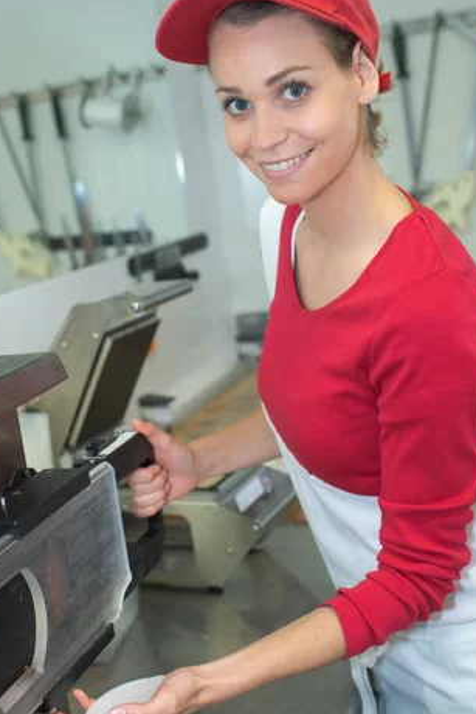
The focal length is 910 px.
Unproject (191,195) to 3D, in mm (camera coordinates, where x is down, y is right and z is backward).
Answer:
(-385, -111, -2159)

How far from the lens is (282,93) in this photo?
74 cm

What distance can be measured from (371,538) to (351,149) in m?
0.38

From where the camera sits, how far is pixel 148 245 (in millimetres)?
2011

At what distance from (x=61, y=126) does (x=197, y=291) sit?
19.4 inches

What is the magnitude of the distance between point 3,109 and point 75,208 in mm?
248

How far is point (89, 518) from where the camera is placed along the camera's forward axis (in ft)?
2.38

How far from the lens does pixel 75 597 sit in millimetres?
711

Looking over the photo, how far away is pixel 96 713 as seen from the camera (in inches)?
25.4

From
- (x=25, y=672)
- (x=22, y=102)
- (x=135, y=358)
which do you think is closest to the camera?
(x=25, y=672)

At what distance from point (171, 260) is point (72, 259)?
0.69 feet

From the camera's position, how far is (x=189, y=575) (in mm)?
1187

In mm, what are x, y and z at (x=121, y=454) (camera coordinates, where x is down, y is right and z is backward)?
(90, -107, -830)

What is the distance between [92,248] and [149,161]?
293 mm

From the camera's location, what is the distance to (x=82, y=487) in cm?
71

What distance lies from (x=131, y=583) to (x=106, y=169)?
4.40ft

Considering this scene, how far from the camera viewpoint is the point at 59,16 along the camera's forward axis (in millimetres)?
1906

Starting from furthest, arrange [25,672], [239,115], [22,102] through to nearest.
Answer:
[22,102] > [239,115] > [25,672]

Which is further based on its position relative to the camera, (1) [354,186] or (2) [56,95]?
(2) [56,95]

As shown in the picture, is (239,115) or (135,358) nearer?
(239,115)

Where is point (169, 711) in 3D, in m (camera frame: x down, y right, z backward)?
(0.25, -0.05, -0.63)

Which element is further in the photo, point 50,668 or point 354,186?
point 354,186

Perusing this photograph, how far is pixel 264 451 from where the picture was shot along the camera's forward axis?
1071mm
